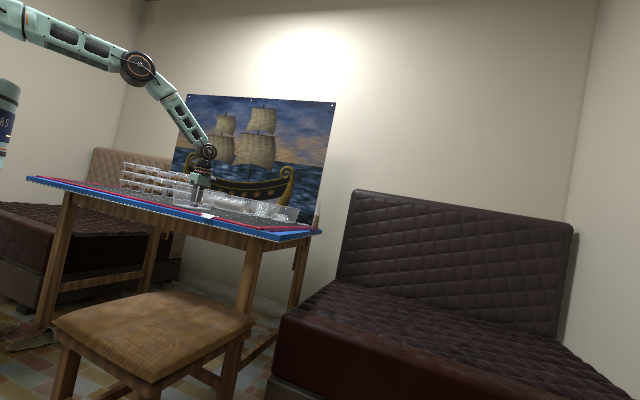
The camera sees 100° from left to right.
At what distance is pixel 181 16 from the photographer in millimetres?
2492

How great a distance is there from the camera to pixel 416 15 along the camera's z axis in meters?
1.81

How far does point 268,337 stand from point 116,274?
3.442 feet

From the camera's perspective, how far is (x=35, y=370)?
100.8cm

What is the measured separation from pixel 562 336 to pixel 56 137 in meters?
3.65

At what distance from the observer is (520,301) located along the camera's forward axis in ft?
4.34

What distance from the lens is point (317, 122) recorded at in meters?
1.54

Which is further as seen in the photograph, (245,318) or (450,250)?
(450,250)

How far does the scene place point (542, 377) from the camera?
863 millimetres

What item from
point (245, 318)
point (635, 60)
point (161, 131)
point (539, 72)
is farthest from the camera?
point (161, 131)

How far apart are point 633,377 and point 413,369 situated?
77.8 centimetres

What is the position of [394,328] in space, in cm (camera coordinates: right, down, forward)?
(28.3, 48.9, 101.8)

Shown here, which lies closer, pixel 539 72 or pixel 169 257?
pixel 539 72

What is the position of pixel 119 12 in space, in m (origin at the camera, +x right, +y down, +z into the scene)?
(-1.850, -1.730, 2.469)

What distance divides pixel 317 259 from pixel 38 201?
231.5cm

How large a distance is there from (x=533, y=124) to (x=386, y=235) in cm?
105.8

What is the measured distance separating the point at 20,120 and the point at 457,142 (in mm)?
3103

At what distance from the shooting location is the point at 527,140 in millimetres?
1541

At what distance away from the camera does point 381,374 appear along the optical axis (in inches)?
32.13

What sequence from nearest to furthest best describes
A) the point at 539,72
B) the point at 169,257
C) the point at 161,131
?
the point at 539,72 < the point at 169,257 < the point at 161,131

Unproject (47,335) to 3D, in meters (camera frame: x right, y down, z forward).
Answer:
(-1.223, 0.608, 1.202)

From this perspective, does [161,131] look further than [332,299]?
Yes

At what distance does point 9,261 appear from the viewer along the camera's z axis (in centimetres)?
145.5
